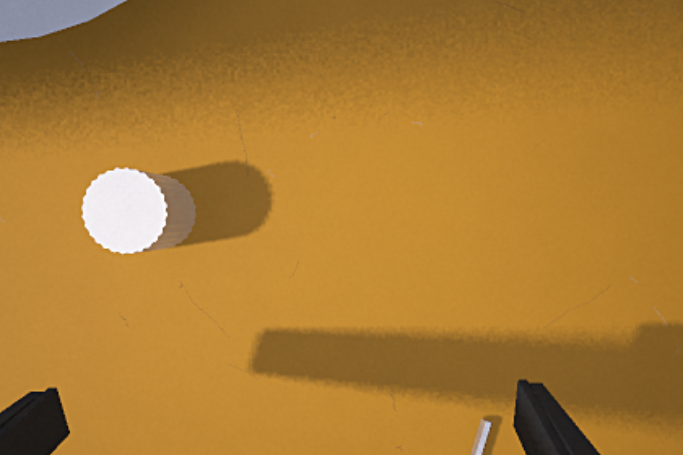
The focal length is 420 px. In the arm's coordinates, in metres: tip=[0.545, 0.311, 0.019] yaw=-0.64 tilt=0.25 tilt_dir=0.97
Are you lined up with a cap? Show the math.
Cap: pixel (137, 212)
Where the gripper would land: (310, 362)
Gap right in the picture ≈ -0.040 m
Gap up in the picture ≈ 0.045 m
Picture right, in the arm's axes = (cos(yaw), sin(yaw)) = (cos(-0.64), sin(-0.64)) = (0.802, -0.597)
Picture up, in the arm's axes = (-sin(yaw), cos(yaw)) = (0.597, 0.802)
Move = gap right · picture right + gap up · picture up = -0.040 · (0.802, -0.597) + 0.045 · (0.597, 0.802) = (-0.005, 0.060) m
Goal = tip + move = (0.545, 0.311) + (-0.005, 0.060) = (0.540, 0.371) m
Distance to move = √((-0.005)² + 0.060²) = 0.060 m
Lined up (within 0.02 m)? 0.060 ≥ 0.02, so no
